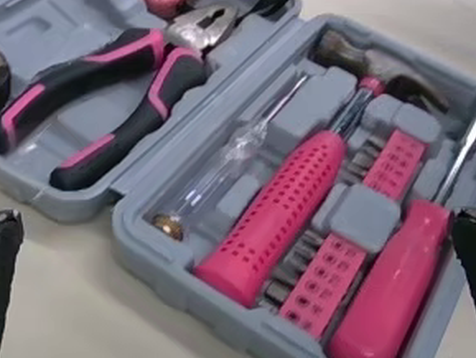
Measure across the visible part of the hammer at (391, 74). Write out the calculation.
Actual size ≈ 7.1 cm
Edges: (319, 43), (447, 99)
Apparent size = √((447 − 319)² + (99 − 43)²) = 140 px
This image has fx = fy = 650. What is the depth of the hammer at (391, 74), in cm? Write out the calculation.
Distance = focal length × actual size ÷ apparent size = 650 × 7.1 ÷ 140 = 33.0 cm
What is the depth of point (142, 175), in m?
0.249
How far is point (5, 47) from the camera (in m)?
0.296
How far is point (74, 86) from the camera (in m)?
0.280
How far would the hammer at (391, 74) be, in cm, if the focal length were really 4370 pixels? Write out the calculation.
Distance = focal length × actual size ÷ apparent size = 4370 × 7.1 ÷ 140 = 221.6 cm
